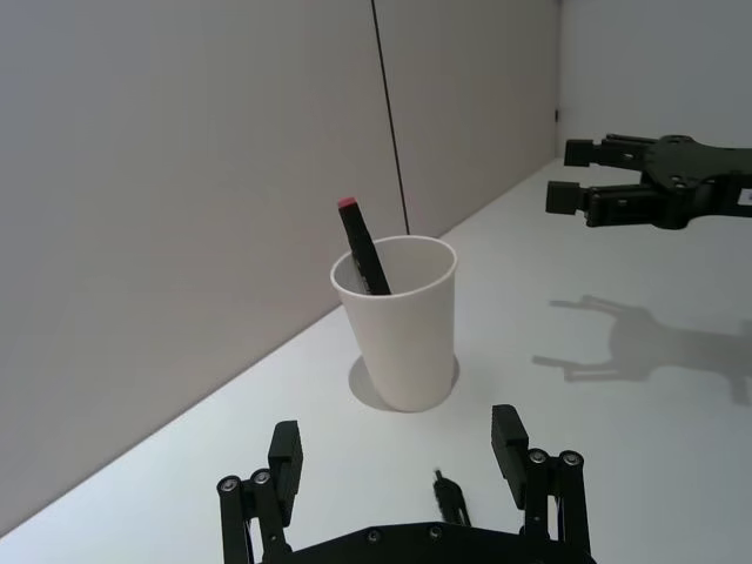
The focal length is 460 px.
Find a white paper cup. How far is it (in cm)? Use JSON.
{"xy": [403, 329], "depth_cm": 30.4}
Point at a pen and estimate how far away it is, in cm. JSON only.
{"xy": [367, 261], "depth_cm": 33.5}
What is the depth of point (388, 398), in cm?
35.5
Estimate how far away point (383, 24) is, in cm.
46.8
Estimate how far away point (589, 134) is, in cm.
75.5
